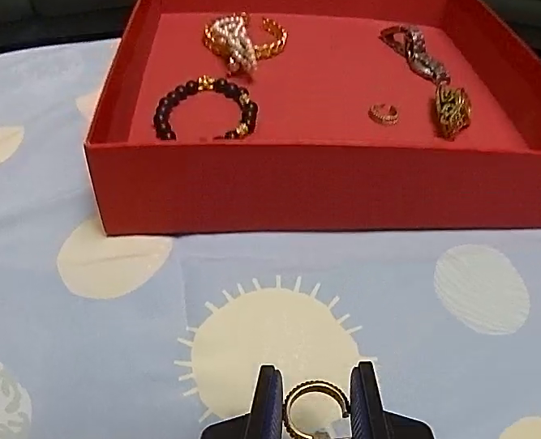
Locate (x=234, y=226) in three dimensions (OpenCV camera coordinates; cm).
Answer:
(-1.5, 0.3, 21.1)

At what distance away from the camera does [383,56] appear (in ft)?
1.124

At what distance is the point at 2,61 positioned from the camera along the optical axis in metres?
0.316

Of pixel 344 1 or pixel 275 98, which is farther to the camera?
pixel 344 1

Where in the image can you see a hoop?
(312,415)

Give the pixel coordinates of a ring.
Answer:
(384, 112)

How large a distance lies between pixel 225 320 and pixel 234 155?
6.1 centimetres

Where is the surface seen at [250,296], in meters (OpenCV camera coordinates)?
(-0.008, 0.030, 0.194)

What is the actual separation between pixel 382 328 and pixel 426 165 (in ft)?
0.220

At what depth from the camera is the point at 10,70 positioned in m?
0.308

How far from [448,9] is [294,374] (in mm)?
335

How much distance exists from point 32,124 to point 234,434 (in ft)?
0.776

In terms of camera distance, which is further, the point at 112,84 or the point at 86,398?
the point at 112,84

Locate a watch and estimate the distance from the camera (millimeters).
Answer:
[452,109], 280 millimeters

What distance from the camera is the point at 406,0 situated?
0.372 m

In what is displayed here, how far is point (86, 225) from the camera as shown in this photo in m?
0.214

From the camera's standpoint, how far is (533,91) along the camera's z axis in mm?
270

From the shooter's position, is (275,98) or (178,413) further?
(275,98)

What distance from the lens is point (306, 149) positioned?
0.184 meters

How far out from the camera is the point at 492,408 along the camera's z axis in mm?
163
